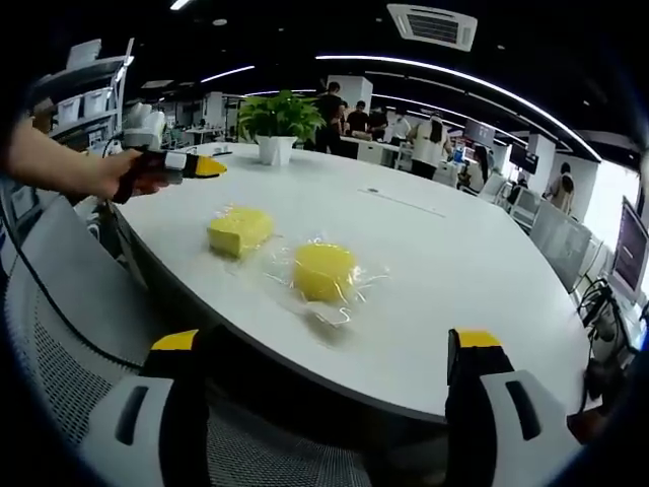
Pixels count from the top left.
Give me the signed offset of the potted plant from the camera along each of the axes x right, y down, z forward, in inches.
[-5.9, -18.8, 28.6]

